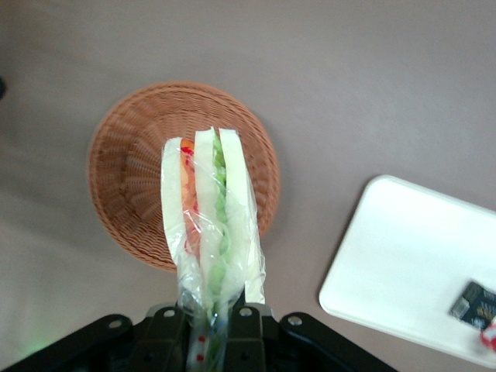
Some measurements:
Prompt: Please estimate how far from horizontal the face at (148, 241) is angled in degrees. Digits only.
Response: 59

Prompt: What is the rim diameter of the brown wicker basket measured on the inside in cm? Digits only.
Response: 26.7

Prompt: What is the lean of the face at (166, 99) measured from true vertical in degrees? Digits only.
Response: 40

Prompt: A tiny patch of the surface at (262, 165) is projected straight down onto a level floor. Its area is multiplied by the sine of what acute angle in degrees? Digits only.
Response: 32

